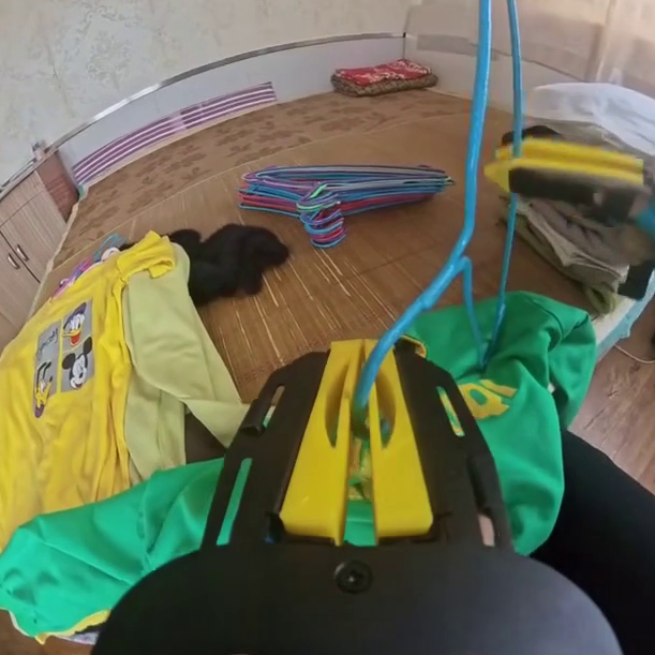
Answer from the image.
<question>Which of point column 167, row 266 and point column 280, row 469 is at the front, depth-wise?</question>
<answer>point column 280, row 469</answer>
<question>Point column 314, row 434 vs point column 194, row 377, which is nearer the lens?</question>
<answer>point column 314, row 434</answer>
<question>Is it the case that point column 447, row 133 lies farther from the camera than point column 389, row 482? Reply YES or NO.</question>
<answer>YES</answer>
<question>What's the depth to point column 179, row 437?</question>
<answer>30.7 cm</answer>
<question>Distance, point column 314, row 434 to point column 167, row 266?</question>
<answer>46.1 cm</answer>
